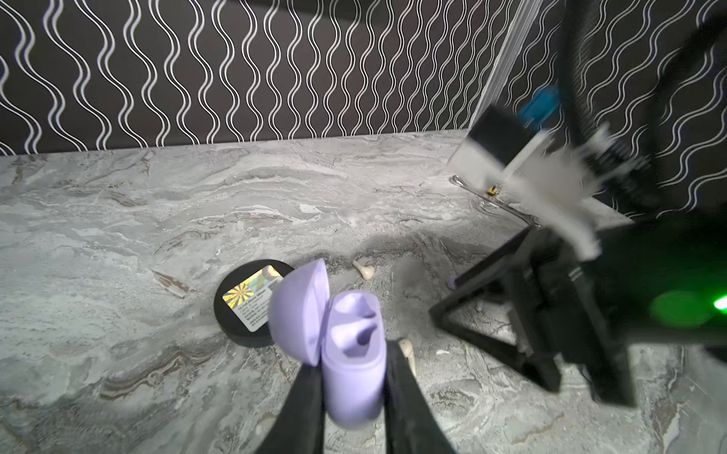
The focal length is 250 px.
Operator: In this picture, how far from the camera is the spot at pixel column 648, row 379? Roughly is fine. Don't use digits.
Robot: twenty-eight centimetres
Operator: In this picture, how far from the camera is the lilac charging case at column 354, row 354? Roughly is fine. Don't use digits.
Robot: eight centimetres
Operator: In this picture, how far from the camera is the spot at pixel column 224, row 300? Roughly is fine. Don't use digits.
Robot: twenty-four centimetres
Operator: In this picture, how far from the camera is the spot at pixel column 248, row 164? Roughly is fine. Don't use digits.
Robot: forty-five centimetres
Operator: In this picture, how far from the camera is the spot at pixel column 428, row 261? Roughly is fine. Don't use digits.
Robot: thirty-five centimetres
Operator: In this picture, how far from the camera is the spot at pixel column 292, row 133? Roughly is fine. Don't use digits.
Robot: fifty-nine centimetres
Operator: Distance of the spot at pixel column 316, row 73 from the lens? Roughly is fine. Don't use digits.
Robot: fifty-five centimetres
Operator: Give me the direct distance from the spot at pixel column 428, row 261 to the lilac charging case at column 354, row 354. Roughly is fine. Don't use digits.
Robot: twenty-nine centimetres
